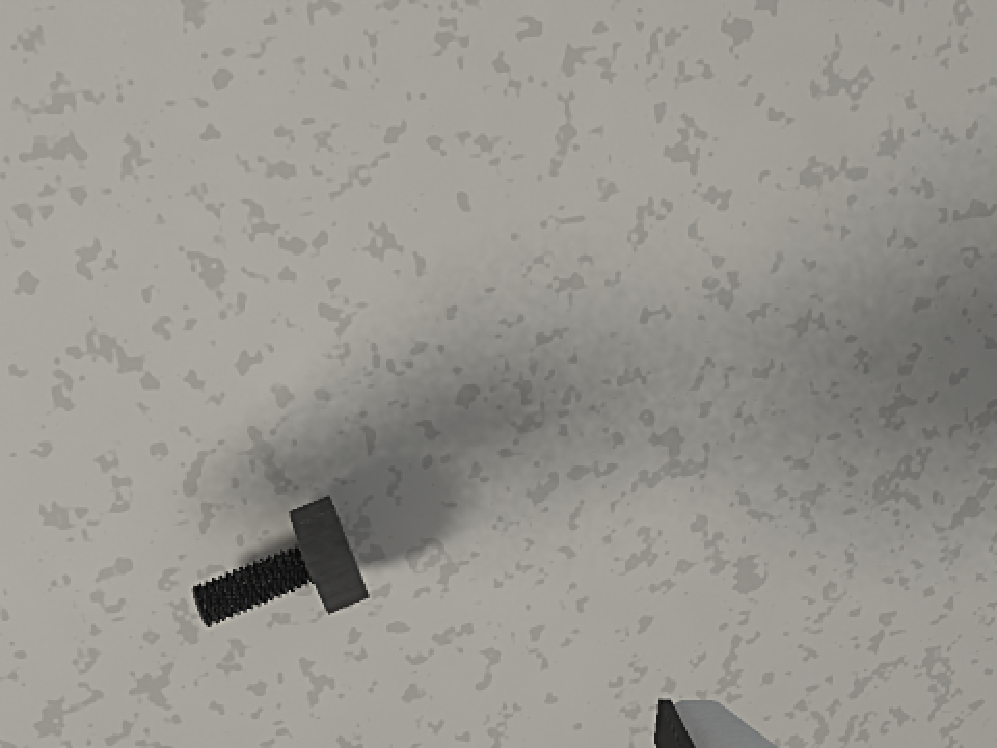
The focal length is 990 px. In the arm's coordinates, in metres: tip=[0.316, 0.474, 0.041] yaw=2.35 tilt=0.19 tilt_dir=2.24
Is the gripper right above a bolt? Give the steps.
Bolt: pixel (291, 570)
Spot straight below the gripper: (267, 573)
Offset right in the image ~ 0.004 m
Offset up in the image ~ 0.000 m
Image right, in the arm's axes = (cos(yaw), sin(yaw)) = (cos(2.35), sin(2.35)) = (-0.703, 0.711)
Image up, in the arm's axes = (-sin(yaw), cos(yaw)) = (-0.711, -0.703)
Move = offset right * image right + offset up * image up = 0.004 * (-0.703, 0.711) + 0.000 * (-0.711, -0.703) = (-0.003, 0.003) m
Goal = tip + move = (0.316, 0.474) + (-0.003, 0.003) = (0.313, 0.477) m
Length of the move = sqrt((-0.003)**2 + 0.003**2) = 0.004 m
Lined up (within 0.02 m)? 0.004 < 0.02, so yes
